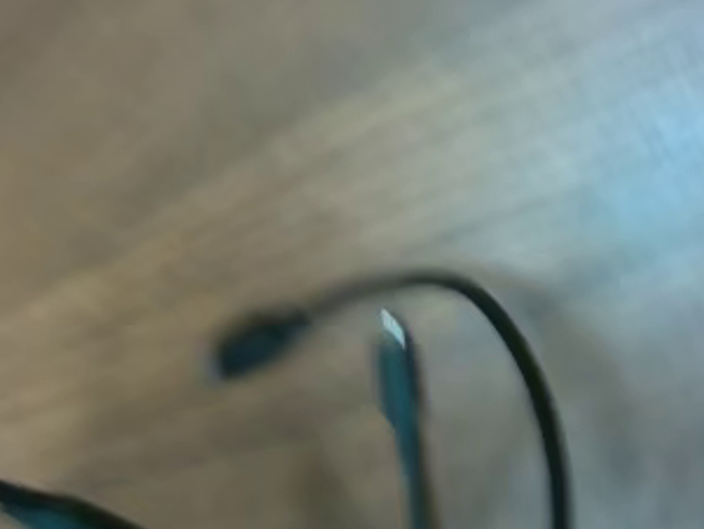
Query: Could you estimate how far the spot at (567, 118) is from the camera in centimetres?
Result: About 21 centimeters.
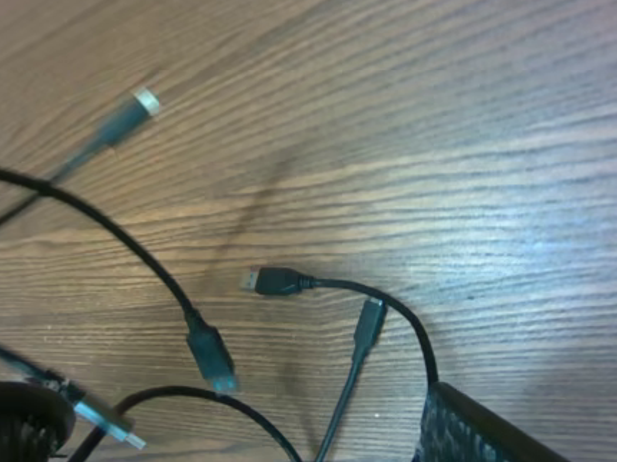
Query: Could you estimate how far the spot at (347, 286) is from the camera in centimetres?
Result: About 27 centimeters.
